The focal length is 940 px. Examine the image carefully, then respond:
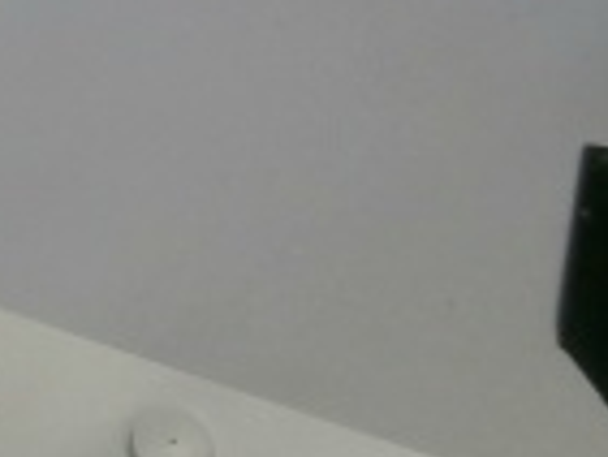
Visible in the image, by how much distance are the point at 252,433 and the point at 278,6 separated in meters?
0.200

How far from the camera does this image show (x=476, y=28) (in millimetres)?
361

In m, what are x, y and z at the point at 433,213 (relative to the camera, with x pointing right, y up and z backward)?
(0.035, 0.005, -0.277)

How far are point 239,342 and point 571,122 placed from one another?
162mm

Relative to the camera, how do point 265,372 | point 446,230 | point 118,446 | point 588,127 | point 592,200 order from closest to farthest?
point 592,200 < point 118,446 < point 265,372 < point 446,230 < point 588,127

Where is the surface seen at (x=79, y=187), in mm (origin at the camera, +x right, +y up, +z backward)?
(-59, 11, -242)

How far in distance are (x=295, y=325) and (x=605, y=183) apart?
0.452 feet

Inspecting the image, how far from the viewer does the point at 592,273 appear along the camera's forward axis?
10.5 centimetres

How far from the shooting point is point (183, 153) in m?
0.263

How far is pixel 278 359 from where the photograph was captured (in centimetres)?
22.3

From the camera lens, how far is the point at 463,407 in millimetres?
231

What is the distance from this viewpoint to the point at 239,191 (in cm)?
25.9

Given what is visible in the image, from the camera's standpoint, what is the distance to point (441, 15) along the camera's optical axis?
0.361 m

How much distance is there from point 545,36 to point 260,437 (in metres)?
0.249

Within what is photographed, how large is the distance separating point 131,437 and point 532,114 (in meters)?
0.211

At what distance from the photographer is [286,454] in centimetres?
17.0

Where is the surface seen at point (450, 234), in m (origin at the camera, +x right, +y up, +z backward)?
(0.039, -0.001, -0.273)

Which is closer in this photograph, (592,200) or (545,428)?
(592,200)

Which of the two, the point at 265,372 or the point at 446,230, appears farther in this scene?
the point at 446,230

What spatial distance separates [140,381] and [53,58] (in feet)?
0.462

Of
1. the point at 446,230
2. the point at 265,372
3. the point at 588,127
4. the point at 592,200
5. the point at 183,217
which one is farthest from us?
the point at 588,127

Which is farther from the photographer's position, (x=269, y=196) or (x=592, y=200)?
(x=269, y=196)

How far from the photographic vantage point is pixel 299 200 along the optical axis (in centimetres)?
26.4
